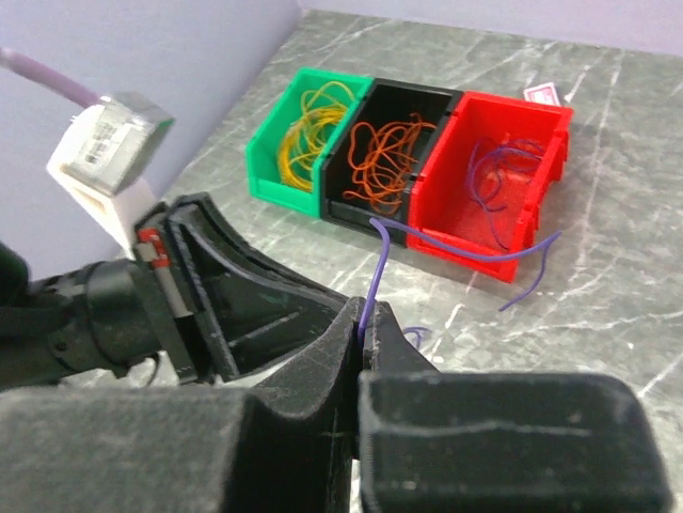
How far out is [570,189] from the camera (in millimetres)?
484

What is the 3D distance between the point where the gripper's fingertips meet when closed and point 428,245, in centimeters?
34.2

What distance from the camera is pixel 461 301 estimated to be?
478 mm

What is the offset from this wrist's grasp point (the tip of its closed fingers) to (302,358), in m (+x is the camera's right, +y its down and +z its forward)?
(-0.017, 0.003, -0.053)

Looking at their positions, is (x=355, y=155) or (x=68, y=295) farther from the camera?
(x=355, y=155)

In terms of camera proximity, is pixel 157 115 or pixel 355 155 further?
pixel 355 155

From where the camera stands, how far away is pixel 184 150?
76.5cm

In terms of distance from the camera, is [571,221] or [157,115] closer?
[157,115]

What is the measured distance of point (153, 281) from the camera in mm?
234

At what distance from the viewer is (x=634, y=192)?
0.454m

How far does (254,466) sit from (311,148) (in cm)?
61.9

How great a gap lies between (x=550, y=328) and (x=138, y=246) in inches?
14.44

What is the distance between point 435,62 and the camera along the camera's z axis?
2.142 ft

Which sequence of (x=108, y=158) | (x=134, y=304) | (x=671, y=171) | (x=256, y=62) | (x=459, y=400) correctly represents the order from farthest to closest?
1. (x=256, y=62)
2. (x=671, y=171)
3. (x=134, y=304)
4. (x=108, y=158)
5. (x=459, y=400)

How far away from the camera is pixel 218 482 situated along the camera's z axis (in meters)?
0.031

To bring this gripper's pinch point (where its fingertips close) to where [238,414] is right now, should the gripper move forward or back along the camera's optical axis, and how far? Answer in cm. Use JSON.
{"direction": "back", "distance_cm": 11.5}

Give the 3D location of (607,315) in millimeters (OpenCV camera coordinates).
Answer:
(251, 56, 413)

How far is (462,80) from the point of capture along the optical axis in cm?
61.8

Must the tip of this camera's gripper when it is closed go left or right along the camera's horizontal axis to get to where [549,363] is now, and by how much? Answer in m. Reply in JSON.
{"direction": "right", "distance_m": 0.185}

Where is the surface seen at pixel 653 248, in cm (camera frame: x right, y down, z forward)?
(30.6, -0.8, 42.3)

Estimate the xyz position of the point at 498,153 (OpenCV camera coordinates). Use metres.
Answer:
(0.184, -0.120, 0.523)

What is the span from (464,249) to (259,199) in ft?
0.953

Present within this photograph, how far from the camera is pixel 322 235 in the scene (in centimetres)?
59.1

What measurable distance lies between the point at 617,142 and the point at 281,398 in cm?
54.2

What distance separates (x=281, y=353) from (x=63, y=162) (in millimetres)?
142

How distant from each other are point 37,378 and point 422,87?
453mm

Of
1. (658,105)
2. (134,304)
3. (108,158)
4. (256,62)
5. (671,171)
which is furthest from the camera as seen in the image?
(256,62)
